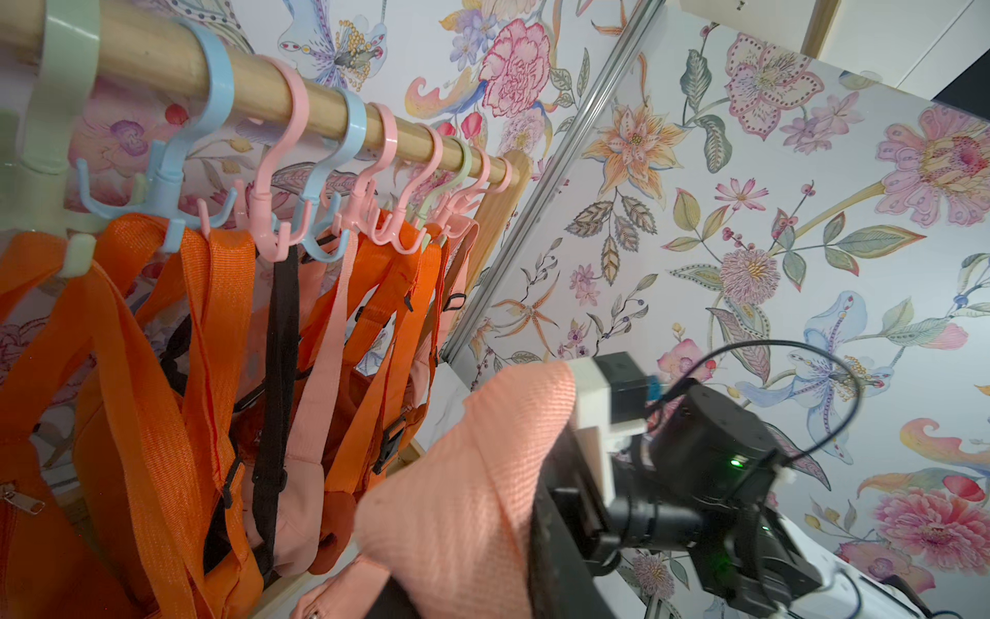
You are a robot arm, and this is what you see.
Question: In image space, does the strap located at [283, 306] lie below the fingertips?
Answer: no

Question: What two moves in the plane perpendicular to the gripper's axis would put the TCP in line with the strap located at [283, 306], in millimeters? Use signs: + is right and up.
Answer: [-162, -38]

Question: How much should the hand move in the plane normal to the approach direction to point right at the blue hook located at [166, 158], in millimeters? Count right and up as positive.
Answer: [-174, 69]

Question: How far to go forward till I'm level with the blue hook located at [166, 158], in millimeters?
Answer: 137

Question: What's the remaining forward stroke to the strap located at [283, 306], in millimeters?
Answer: 180

